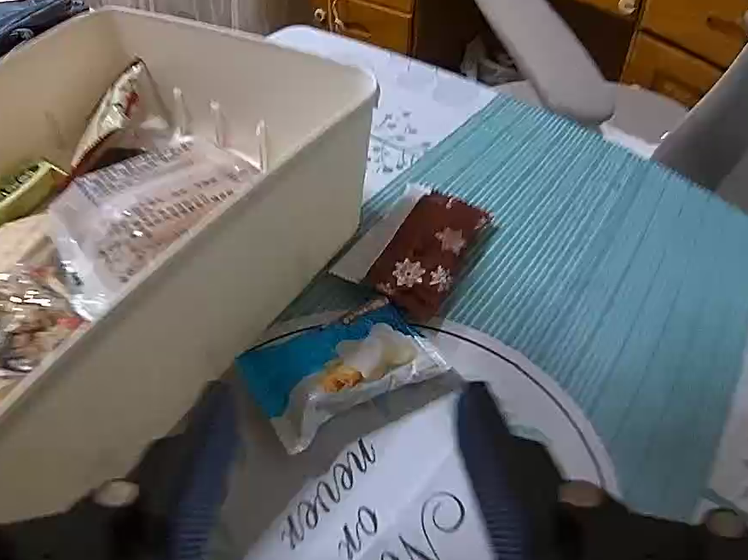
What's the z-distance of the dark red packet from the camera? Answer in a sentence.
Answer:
The camera is 25.4 centimetres from the dark red packet.
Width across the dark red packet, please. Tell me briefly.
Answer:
Probably around 3.9 centimetres.
